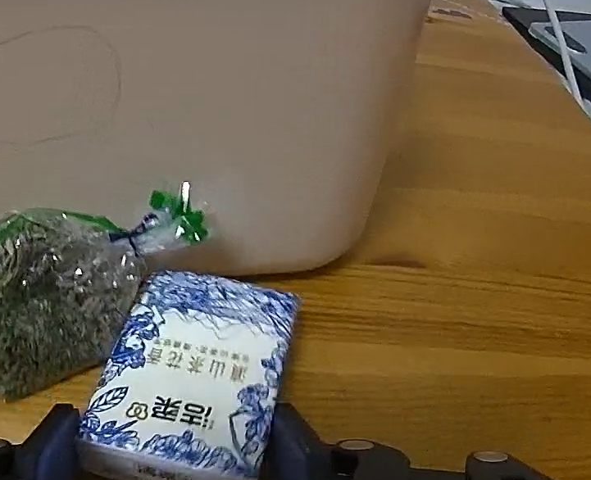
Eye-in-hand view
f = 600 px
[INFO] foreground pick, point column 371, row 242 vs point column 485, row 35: Point column 371, row 242.
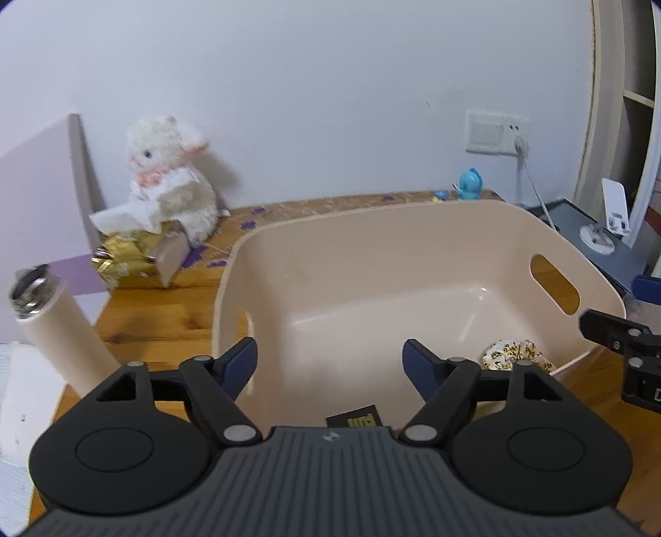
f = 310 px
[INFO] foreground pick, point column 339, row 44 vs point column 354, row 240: Point column 354, row 240.
